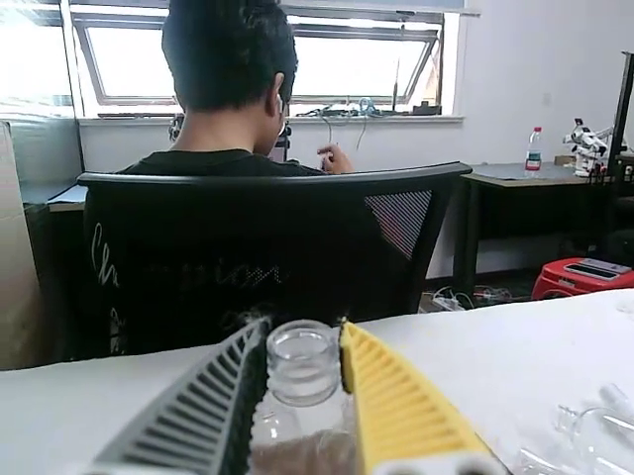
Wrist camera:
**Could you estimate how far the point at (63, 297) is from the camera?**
Roughly 170 cm

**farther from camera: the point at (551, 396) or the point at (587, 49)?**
The point at (587, 49)

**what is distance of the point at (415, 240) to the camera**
Roughly 69 cm

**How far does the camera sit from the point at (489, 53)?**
Roughly 252 cm

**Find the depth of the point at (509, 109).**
Roughly 263 cm

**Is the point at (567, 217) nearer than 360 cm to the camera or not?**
Yes

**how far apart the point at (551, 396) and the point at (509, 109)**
Roughly 259 cm

